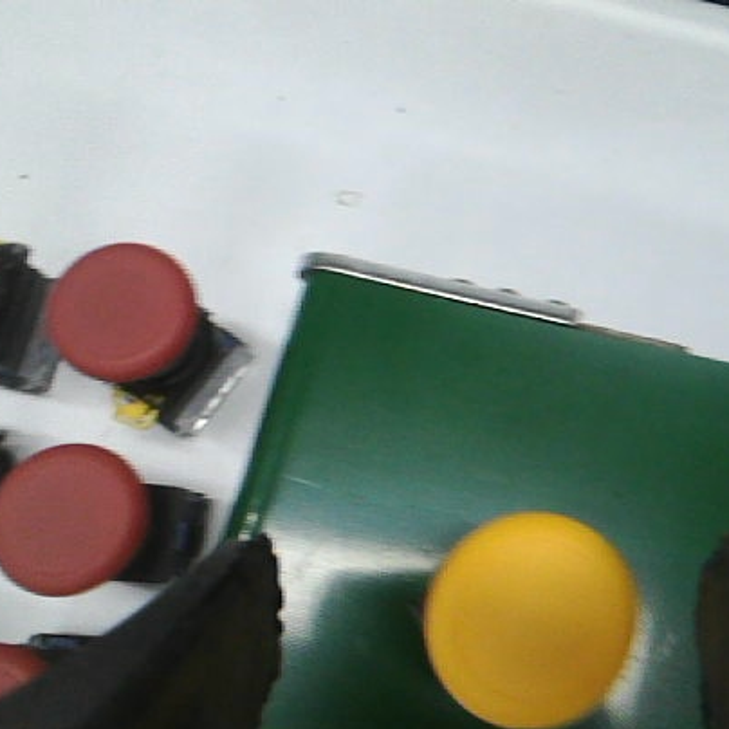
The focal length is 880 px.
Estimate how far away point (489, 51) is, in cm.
34.0
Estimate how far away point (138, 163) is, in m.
0.318
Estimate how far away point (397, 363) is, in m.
0.240
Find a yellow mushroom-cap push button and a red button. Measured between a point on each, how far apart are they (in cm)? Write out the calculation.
Yellow mushroom-cap push button: pixel (571, 627), depth ≈ 16.2 cm
Red button: pixel (69, 522), depth ≈ 22.3 cm
Gap in the image plane ≈ 12.1 cm
Depth gap = 22.3 - 16.2 = 6.1 cm
Distance = √(gap in the image plane² + depth gap²) = √(12.1² + 6.1²) = 13.6 cm
